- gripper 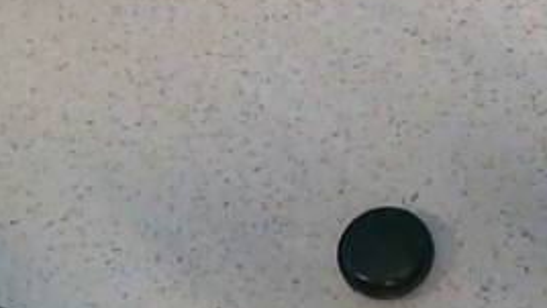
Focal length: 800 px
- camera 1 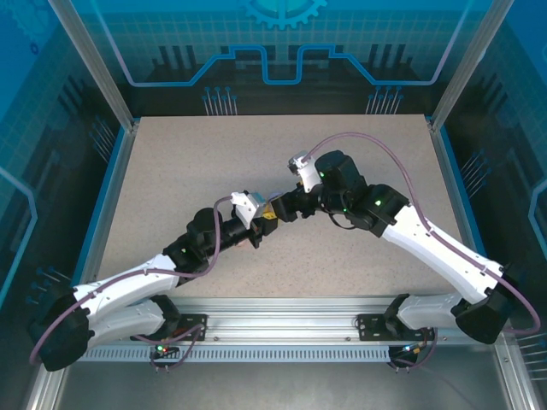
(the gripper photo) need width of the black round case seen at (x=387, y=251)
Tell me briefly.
48 millimeters

